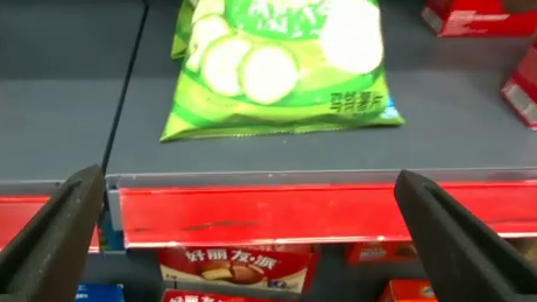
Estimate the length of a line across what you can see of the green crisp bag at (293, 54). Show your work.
True size ≈ 12.4 cm
Opposite edges: (184, 61), (382, 49)
Apparent size = √((382 - 184)² + (61 - 49)²) = 198 px
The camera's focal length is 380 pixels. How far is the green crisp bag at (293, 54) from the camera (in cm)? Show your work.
Depth = focal length · true size / apparent size = 380 · 12.4 / 198 = 23.8 cm
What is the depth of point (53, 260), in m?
0.084
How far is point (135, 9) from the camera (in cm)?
39.4
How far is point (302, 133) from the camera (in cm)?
26.5
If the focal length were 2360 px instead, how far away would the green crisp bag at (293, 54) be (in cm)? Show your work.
Depth = focal length · true size / apparent size = 2360 · 12.4 / 198 = 147.8 cm
